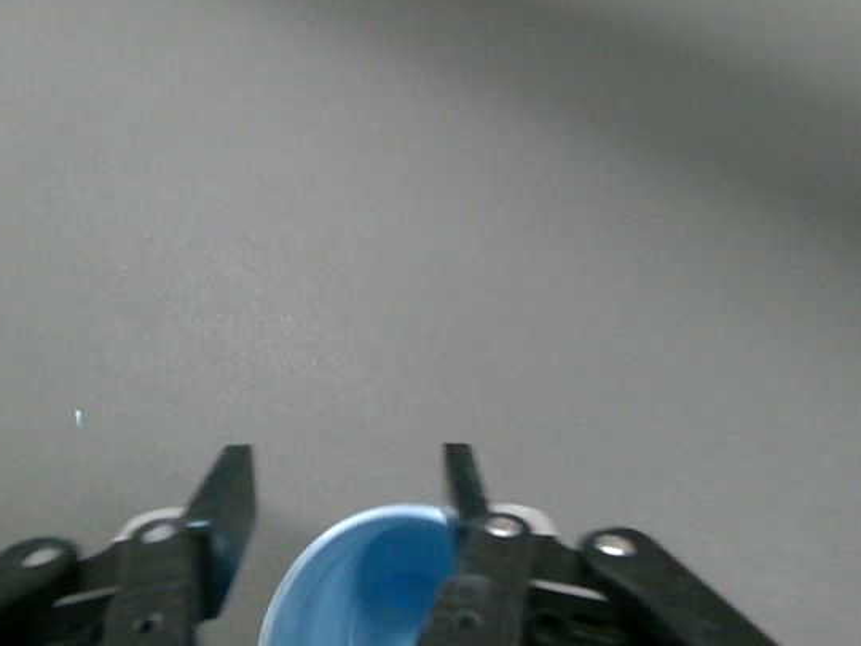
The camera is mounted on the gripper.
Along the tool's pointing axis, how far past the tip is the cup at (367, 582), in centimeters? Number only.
2.9

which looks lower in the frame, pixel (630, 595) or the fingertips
pixel (630, 595)

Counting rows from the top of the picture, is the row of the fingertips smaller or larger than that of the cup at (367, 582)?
smaller

